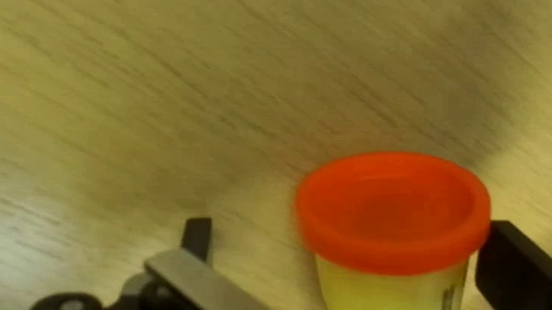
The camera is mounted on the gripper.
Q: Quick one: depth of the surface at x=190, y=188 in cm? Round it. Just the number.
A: 16
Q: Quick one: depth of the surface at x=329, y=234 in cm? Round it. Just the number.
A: 14
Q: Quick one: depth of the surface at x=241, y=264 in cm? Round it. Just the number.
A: 17
